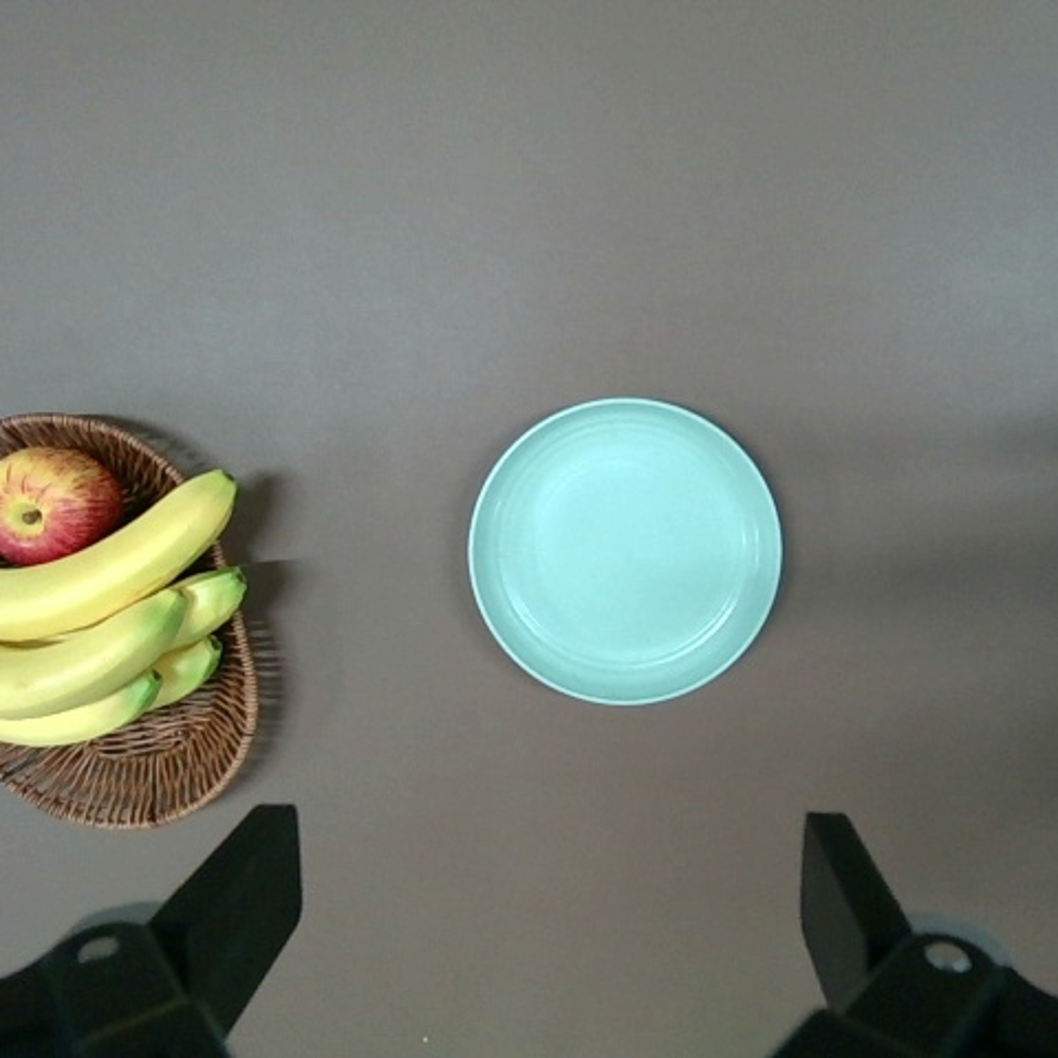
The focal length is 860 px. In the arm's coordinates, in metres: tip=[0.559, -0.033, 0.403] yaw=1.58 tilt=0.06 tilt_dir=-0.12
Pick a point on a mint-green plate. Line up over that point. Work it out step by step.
Mint-green plate: pixel (627, 527)
Where the gripper would land: (595, 545)
Error right in the image ≈ 0.021 m
Error up in the image ≈ 0.011 m
Image right, in the arm's axes = (cos(yaw), sin(yaw)) = (cos(1.58), sin(1.58)) = (-0.009, 1.000)
Image up, in the arm's axes = (-sin(yaw), cos(yaw)) = (-1.000, -0.009)
Move = error right × image right + error up × image up = 0.021 × (-0.009, 1.000) + 0.011 × (-1.000, -0.009) = (-0.011, 0.021) m
Target = tip + move = (0.559, -0.033) + (-0.011, 0.021) = (0.548, -0.012) m
Distance to move = √((-0.011)² + 0.021²) = 0.024 m
Lined up before moving (within 0.02 m)? 0.024 ≥ 0.02, so no
